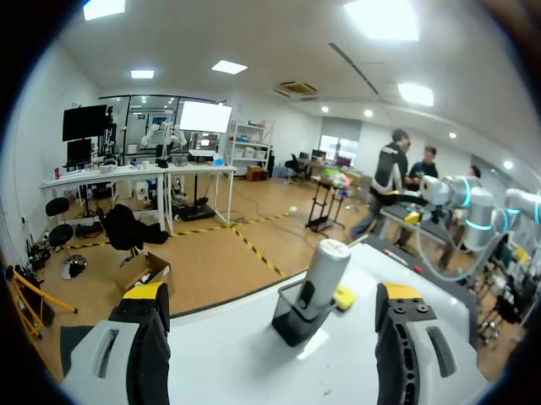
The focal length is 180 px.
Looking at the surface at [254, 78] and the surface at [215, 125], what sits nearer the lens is the surface at [215, 125].
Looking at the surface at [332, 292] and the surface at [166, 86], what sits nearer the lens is the surface at [332, 292].
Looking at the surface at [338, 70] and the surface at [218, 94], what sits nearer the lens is the surface at [338, 70].
